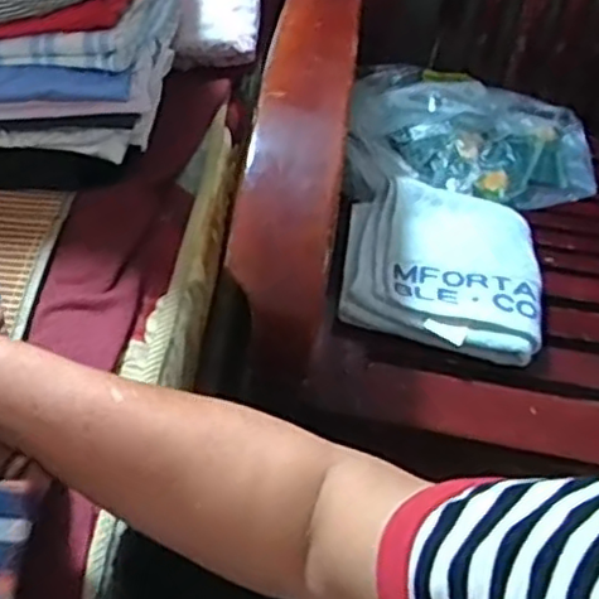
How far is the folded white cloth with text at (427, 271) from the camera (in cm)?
76.9
